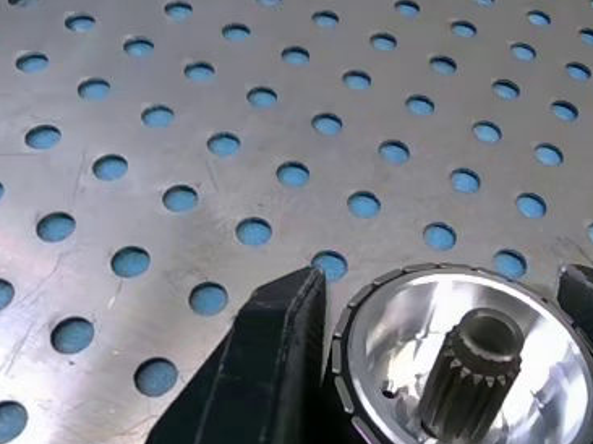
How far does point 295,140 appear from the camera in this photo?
0.463 ft

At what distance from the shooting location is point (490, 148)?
141mm

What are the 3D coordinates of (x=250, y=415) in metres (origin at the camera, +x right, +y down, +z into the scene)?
(-0.005, 0.020, 0.067)

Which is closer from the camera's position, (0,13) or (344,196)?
(344,196)

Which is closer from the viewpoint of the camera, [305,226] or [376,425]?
[376,425]

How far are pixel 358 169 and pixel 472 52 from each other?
50 mm

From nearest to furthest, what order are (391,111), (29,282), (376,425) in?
(376,425)
(29,282)
(391,111)

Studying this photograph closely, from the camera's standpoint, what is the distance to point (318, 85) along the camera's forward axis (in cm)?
15.1

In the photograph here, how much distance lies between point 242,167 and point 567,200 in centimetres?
7.0

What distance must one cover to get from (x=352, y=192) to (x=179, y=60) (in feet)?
0.180

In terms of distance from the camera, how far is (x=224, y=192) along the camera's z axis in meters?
0.133

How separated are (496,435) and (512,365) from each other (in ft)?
0.041

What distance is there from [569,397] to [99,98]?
0.377ft

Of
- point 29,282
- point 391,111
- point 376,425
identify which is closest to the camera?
point 376,425

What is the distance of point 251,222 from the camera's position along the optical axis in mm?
129

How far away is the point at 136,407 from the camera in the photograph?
0.107 m

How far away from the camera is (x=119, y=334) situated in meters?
0.114

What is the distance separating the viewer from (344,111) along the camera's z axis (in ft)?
0.480

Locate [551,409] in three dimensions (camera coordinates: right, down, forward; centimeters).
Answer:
(3.4, 2.5, 8.2)

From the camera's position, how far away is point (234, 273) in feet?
0.400

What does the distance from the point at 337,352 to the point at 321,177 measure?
5.5cm

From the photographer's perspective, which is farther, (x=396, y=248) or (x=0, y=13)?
(x=0, y=13)

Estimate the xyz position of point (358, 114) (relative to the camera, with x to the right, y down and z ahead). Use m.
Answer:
(0.014, -0.024, 0.146)
